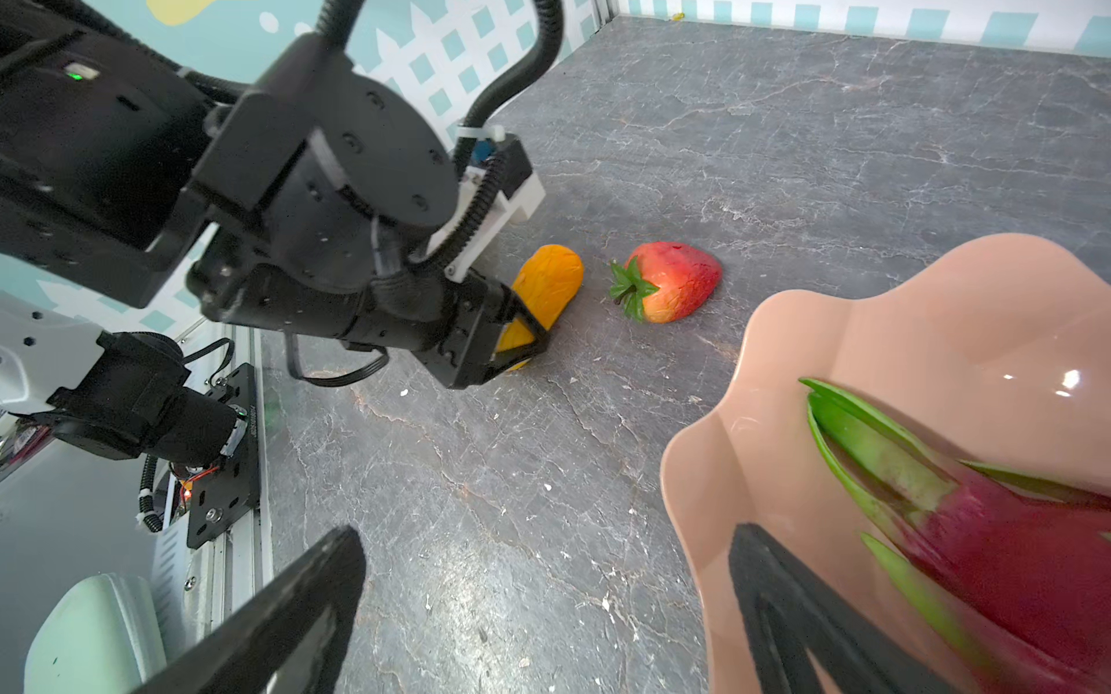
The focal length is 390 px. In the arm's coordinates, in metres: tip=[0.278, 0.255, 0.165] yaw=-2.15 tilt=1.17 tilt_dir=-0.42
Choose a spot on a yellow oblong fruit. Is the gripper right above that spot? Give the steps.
Yellow oblong fruit: pixel (550, 278)
Going straight down, the gripper lands at: (645, 612)
Offset right in the image ≈ -0.036 m
Offset up in the image ≈ 0.212 m
Image right, in the arm's axes = (cos(yaw), sin(yaw)) = (cos(-2.15), sin(-2.15)) = (-0.547, -0.837)
Image up, in the arm's axes = (-sin(yaw), cos(yaw)) = (0.837, -0.547)
Move = offset right * image right + offset up * image up = -0.036 * (-0.547, -0.837) + 0.212 * (0.837, -0.547) = (0.197, -0.086) m
Goal = tip + move = (0.278, 0.255) + (0.197, -0.086) = (0.475, 0.169) m
Distance to move = sqrt(0.197^2 + (-0.086)^2) = 0.215 m
Lined up (within 0.02 m)? 0.215 >= 0.02, so no
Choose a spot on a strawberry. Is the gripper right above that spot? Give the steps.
Strawberry: pixel (669, 276)
Going straight down, the gripper lands at: (645, 612)
Offset right in the image ≈ 0.053 m
Offset up in the image ≈ 0.173 m
Image right, in the arm's axes = (cos(yaw), sin(yaw)) = (cos(-2.15), sin(-2.15)) = (-0.547, -0.837)
Image up, in the arm's axes = (-sin(yaw), cos(yaw)) = (0.837, -0.547)
Move = offset right * image right + offset up * image up = 0.053 * (-0.547, -0.837) + 0.173 * (0.837, -0.547) = (0.116, -0.139) m
Goal = tip + move = (0.278, 0.255) + (0.116, -0.139) = (0.394, 0.116) m
Distance to move = sqrt(0.116^2 + (-0.139)^2) = 0.181 m
Lined up (within 0.02 m)? 0.181 >= 0.02, so no
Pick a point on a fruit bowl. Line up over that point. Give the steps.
Fruit bowl: pixel (978, 350)
Going straight down, the gripper lands at: (645, 612)
Offset right in the image ≈ 0.184 m
Offset up in the image ≈ 0.090 m
Image right, in the arm's axes = (cos(yaw), sin(yaw)) = (cos(-2.15), sin(-2.15)) = (-0.547, -0.837)
Image up, in the arm's axes = (-sin(yaw), cos(yaw)) = (0.837, -0.547)
Move = offset right * image right + offset up * image up = 0.184 * (-0.547, -0.837) + 0.090 * (0.837, -0.547) = (-0.025, -0.203) m
Goal = tip + move = (0.278, 0.255) + (-0.025, -0.203) = (0.253, 0.052) m
Distance to move = sqrt((-0.025)^2 + (-0.203)^2) = 0.205 m
Lined up already (within 0.02 m)? 0.205 >= 0.02, so no
